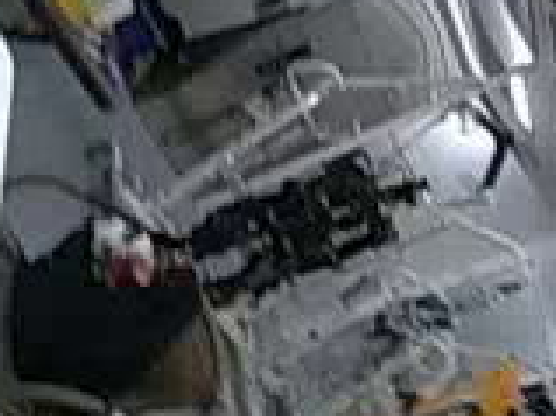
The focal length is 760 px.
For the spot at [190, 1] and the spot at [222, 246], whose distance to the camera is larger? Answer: Looks like the spot at [190, 1].
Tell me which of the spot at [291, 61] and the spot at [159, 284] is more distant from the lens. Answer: That's the spot at [291, 61].
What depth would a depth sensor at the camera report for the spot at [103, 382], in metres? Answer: The depth is 1.40 m.
